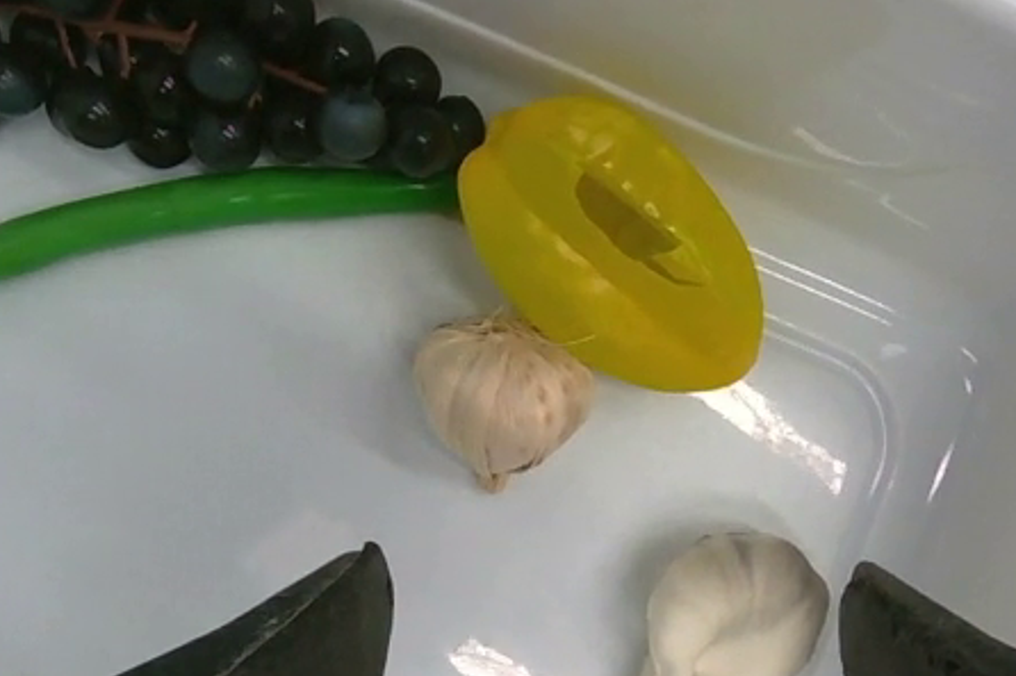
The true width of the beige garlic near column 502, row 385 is 1.5 in.
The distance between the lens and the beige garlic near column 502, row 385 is 9.9 in.
